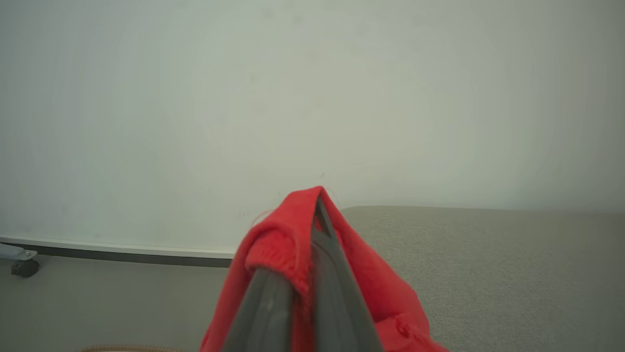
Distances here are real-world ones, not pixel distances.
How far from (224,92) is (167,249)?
0.540 metres

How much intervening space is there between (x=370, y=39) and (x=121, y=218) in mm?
864

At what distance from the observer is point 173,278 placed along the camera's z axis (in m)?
0.759

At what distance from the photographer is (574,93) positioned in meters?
0.543

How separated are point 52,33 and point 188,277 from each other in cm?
72.8

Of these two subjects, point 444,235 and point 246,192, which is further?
point 246,192

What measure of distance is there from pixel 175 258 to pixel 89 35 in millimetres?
638

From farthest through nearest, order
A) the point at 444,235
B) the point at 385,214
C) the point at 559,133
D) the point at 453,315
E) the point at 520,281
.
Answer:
the point at 559,133
the point at 385,214
the point at 444,235
the point at 520,281
the point at 453,315

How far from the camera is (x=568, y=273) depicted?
0.332 metres

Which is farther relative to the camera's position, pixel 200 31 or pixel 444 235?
pixel 200 31

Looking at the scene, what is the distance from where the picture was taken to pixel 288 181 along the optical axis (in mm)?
671

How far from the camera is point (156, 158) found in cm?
65.4

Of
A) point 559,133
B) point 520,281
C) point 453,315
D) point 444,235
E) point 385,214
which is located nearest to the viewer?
point 453,315

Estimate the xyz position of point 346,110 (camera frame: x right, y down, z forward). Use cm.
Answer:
(8.5, -20.8, 58.8)

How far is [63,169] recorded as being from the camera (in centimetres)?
67.4

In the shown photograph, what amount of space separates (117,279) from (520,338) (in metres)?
0.985

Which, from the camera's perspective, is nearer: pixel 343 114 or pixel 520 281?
pixel 520 281

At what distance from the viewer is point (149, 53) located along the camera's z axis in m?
0.544

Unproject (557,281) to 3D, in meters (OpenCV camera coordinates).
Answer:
(0.344, 0.122, 0.318)

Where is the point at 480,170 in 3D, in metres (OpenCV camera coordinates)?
(0.455, -0.065, 0.639)

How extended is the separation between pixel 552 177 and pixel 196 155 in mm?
984

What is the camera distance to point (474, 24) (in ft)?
1.626

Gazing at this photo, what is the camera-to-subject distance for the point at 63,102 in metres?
0.596
